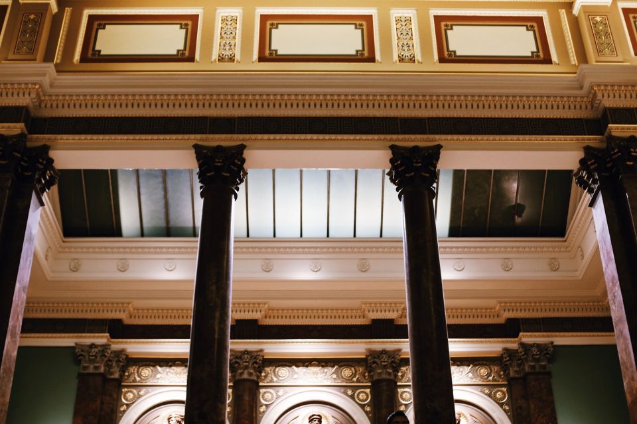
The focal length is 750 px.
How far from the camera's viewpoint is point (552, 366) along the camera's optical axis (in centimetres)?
1261

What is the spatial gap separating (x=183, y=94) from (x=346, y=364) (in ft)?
19.0

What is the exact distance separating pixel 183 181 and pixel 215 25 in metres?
2.87

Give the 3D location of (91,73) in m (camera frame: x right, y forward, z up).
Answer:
(-2.97, 9.76, 1.81)

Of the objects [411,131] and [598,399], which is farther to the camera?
[598,399]

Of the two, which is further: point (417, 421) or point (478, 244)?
point (478, 244)

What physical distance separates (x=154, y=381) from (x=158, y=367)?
25 centimetres

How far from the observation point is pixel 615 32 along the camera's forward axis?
33.5ft

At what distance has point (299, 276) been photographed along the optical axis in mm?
12781

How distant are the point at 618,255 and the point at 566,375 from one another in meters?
4.65

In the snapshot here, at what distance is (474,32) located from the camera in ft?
34.3

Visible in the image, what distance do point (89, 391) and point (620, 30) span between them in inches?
386

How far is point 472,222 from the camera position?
505 inches

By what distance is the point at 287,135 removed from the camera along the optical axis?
31.1 ft

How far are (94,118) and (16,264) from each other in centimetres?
219

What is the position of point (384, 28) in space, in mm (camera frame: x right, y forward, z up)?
(922, 10422, 2563)

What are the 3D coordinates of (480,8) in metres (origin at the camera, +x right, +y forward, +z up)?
(2.29, 10.59, 2.89)

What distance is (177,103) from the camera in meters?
9.63

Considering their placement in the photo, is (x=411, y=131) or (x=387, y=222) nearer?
(x=411, y=131)

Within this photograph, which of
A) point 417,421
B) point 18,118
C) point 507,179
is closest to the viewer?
point 417,421

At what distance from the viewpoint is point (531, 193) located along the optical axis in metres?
12.3

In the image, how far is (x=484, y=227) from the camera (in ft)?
42.2

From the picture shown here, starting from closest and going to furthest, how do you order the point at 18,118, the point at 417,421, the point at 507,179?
the point at 417,421 < the point at 18,118 < the point at 507,179
